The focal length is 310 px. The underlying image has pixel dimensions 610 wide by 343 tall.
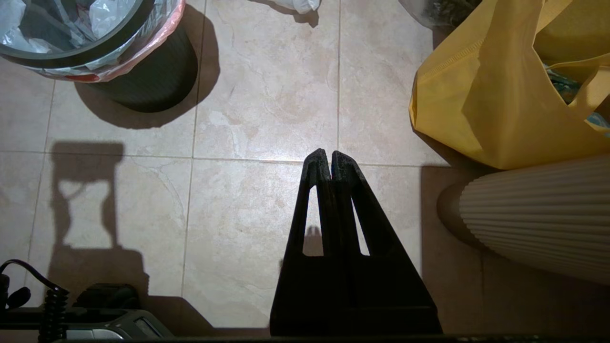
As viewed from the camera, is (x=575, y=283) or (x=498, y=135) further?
(x=575, y=283)

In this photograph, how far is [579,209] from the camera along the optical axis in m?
0.33

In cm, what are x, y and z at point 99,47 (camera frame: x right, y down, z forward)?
(-26.3, -16.0, 39.0)

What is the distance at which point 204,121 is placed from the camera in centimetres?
65.3

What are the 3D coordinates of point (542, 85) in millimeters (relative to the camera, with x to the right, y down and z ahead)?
(271, -101, 351)

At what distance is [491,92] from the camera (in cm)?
47.6

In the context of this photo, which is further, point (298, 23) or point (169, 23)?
point (298, 23)

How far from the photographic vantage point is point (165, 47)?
48.7 cm

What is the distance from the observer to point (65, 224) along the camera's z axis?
61.6 cm

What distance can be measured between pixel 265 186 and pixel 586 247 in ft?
1.63

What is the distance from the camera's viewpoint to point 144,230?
62.0cm

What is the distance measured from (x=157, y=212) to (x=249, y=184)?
19.4 cm

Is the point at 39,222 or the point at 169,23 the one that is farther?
the point at 39,222

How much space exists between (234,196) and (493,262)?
0.55 m

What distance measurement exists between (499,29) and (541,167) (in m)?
0.20

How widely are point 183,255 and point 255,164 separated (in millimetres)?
231

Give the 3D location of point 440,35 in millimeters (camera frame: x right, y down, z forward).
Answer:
(302, -309, 691)

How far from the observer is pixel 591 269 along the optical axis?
0.35 metres

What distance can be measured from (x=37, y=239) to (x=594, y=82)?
0.93 m

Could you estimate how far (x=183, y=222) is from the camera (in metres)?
0.62

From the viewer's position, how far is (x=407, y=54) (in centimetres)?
68.3
